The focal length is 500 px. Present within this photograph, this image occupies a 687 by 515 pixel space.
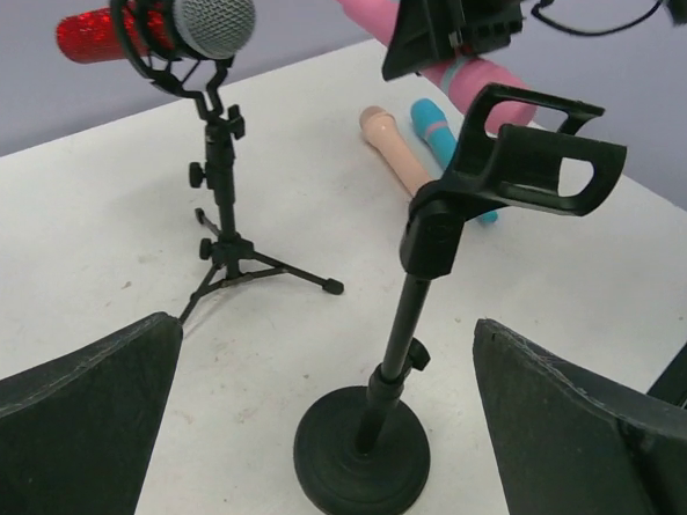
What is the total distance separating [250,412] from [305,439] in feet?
0.187

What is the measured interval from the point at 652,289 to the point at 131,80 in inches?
28.66

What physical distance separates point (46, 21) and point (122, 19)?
0.370 m

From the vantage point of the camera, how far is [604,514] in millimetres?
73

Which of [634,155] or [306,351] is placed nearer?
[306,351]

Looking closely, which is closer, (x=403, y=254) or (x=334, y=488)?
(x=403, y=254)

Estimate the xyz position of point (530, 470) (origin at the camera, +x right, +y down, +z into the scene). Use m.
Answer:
(0.039, 0.044, 0.102)

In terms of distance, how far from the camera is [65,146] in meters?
0.654

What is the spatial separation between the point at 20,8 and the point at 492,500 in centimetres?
70.0

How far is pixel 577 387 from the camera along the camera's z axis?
9.0 centimetres

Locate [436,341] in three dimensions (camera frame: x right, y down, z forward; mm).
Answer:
(94, 86, 510)

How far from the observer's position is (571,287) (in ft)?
1.894

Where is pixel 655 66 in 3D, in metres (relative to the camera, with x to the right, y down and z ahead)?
(0.428, -0.262, 0.690)

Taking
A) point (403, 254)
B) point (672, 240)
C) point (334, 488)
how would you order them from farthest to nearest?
point (672, 240)
point (334, 488)
point (403, 254)

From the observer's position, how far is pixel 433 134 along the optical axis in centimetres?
70.2

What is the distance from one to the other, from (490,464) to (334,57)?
71.4cm

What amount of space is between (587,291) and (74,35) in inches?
22.74

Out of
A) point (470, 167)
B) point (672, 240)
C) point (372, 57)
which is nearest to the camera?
point (470, 167)

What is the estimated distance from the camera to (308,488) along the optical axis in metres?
0.394

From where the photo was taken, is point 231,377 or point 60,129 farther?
point 60,129

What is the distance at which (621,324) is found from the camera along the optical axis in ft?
1.800

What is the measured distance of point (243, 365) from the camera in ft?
1.544

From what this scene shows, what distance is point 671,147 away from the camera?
71.7cm
